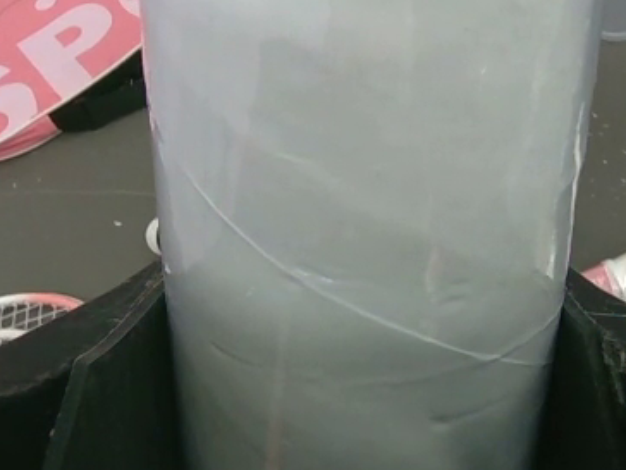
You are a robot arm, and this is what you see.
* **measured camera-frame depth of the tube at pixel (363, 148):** 72 millimetres.
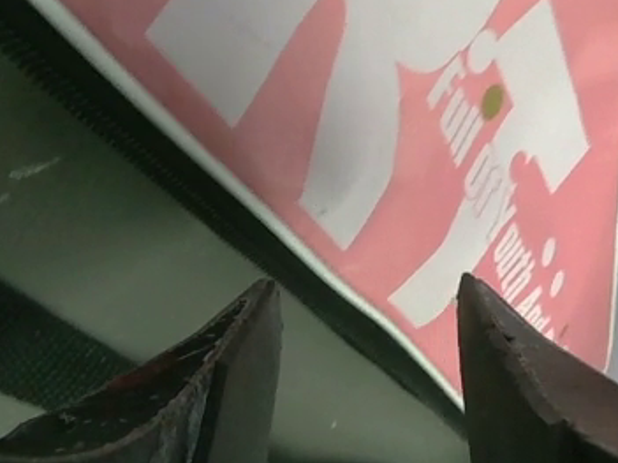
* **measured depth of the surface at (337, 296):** 195 millimetres.
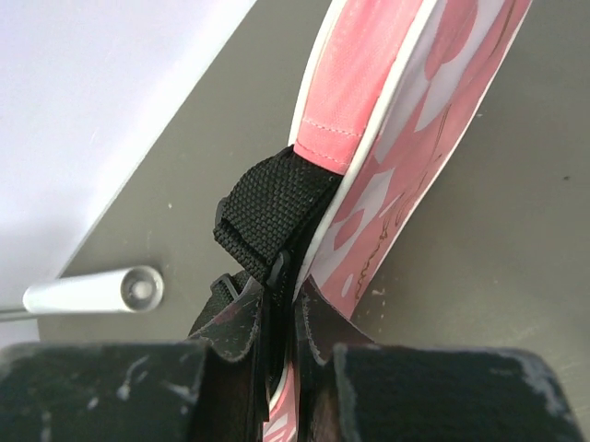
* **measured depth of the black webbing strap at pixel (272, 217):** 99 millimetres.
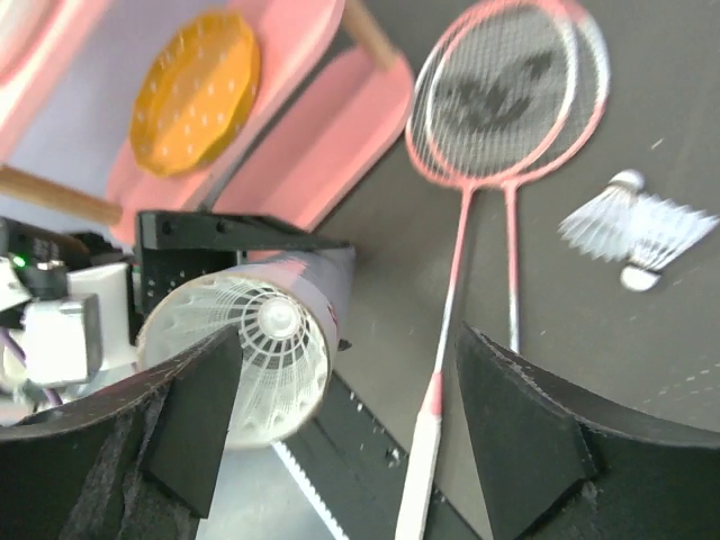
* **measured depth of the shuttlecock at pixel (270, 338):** 177 millimetres.
